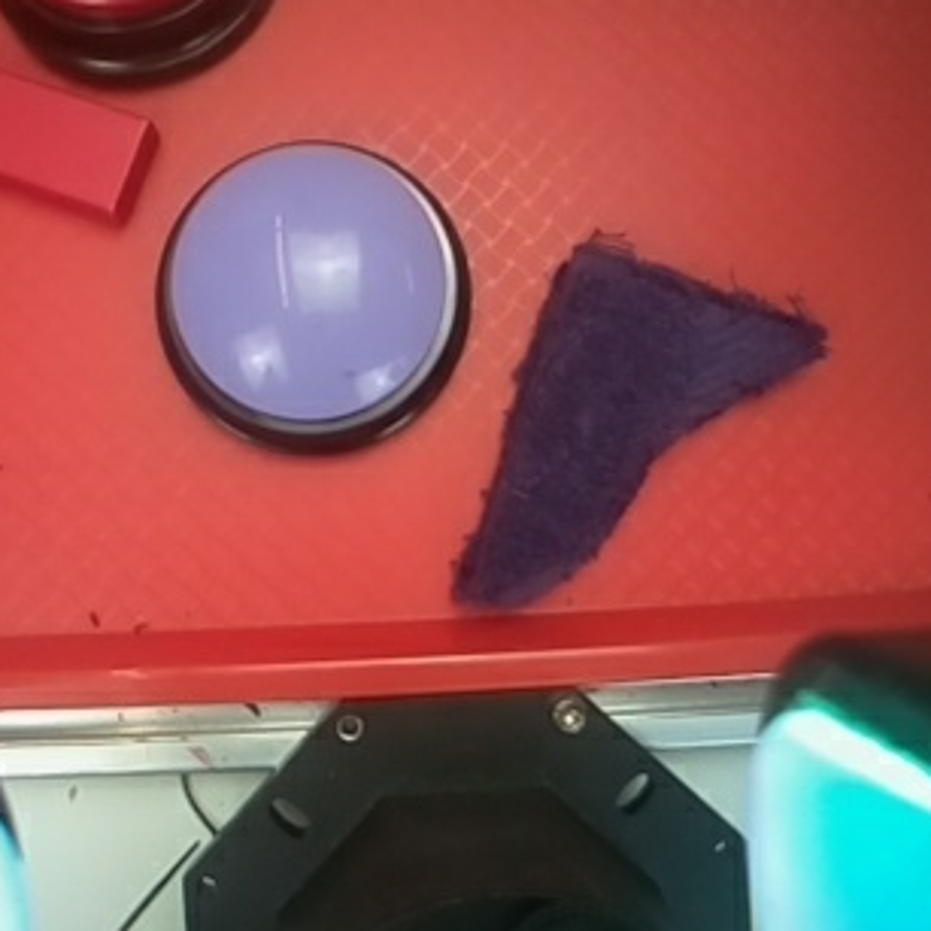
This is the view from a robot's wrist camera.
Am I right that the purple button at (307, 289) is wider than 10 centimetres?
nope
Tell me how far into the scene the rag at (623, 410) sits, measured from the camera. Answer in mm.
276 millimetres
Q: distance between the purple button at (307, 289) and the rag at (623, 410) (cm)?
9.3 centimetres
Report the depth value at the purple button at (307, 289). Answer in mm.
254 millimetres
